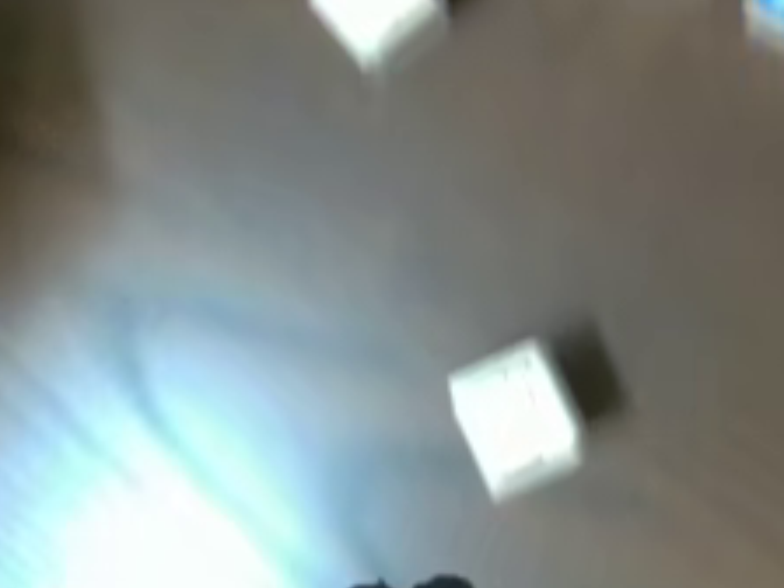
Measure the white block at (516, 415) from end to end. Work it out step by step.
True size ≈ 3.7 cm
Edges: (491, 359), (544, 478)
Size in the image = √((544 − 491)² + (478 − 359)²) = 130 px
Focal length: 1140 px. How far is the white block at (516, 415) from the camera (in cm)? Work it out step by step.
Depth = focal length × true size ÷ size in the image = 1140 × 3.7 ÷ 130 = 32.4 cm
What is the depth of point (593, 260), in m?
0.35
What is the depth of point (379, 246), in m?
0.37
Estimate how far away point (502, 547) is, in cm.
35.3
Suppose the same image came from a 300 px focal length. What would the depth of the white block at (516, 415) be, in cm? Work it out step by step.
Depth = focal length × true size ÷ size in the image = 300 × 3.7 ÷ 130 = 8.5 cm
